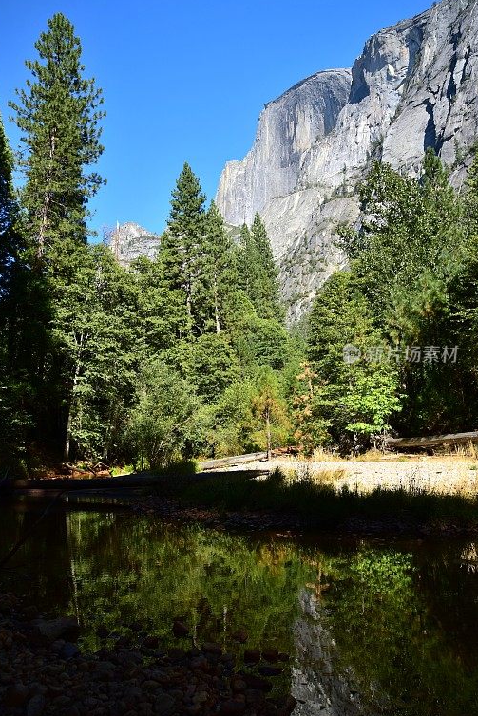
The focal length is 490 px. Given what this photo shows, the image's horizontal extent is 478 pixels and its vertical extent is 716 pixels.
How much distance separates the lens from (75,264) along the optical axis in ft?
76.3

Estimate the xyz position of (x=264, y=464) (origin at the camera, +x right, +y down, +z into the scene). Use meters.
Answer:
(0.99, 4.12, 18.79)

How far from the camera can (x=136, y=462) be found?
19.4m

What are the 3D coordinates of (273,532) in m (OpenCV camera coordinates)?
(0.62, 3.17, 8.88)

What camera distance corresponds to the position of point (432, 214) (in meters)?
27.0

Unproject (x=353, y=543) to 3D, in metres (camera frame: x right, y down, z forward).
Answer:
(1.84, 2.97, 7.80)

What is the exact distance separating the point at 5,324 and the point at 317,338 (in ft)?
43.4

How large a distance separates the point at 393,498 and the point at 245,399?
48.1ft

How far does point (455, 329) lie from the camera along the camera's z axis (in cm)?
2211

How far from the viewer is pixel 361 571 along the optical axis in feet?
20.4

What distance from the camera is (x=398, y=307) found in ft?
75.4

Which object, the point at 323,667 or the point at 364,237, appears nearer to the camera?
the point at 323,667

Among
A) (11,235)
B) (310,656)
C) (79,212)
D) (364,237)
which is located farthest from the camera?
(364,237)

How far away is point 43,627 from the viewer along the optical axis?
13.6 feet

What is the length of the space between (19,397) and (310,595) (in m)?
15.0

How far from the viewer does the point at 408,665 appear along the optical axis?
3.68 m

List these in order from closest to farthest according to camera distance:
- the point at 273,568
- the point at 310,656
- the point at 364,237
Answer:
the point at 310,656, the point at 273,568, the point at 364,237

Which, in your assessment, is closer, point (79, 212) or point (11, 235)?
point (11, 235)

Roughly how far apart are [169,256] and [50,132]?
1311 centimetres

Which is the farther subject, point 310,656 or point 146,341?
point 146,341

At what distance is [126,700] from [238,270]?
5328 centimetres

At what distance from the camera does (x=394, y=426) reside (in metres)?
22.7

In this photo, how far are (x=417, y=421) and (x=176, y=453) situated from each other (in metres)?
11.0
